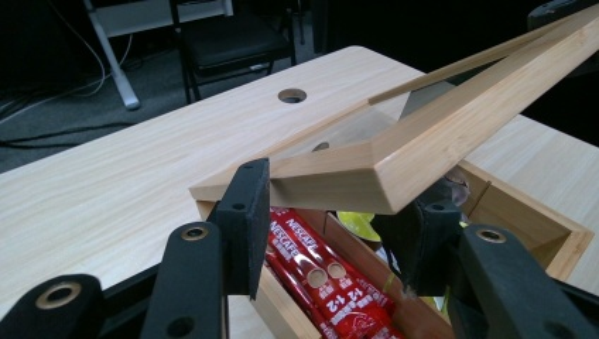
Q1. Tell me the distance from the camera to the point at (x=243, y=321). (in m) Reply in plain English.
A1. Close to 0.262 meters.

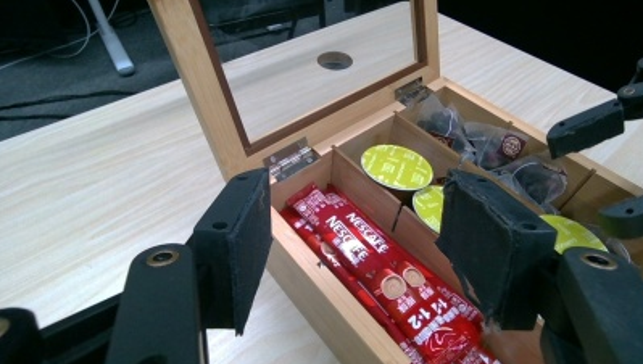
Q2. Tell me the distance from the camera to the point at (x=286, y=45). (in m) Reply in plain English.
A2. Close to 0.246 meters.

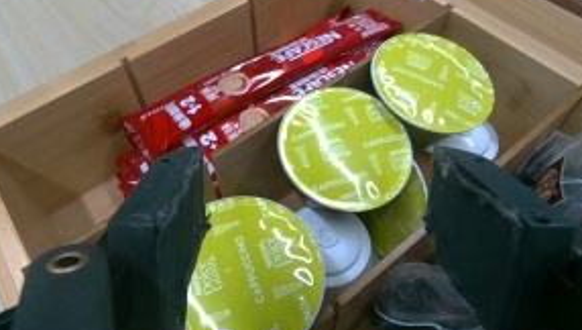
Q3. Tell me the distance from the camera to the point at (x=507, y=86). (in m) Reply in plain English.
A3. Close to 0.208 meters.

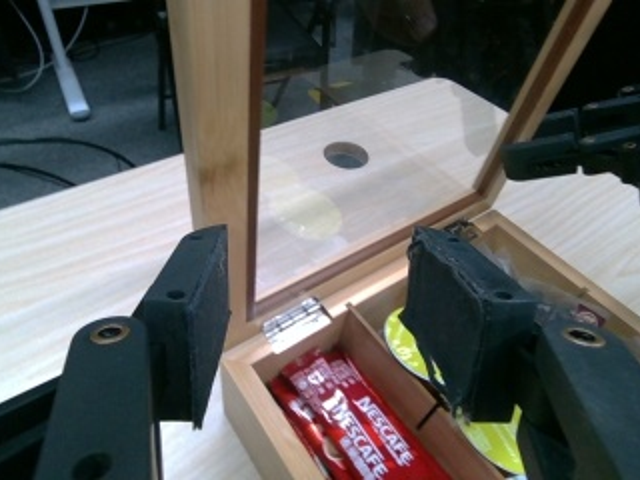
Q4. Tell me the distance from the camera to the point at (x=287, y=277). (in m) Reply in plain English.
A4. Close to 0.237 meters.

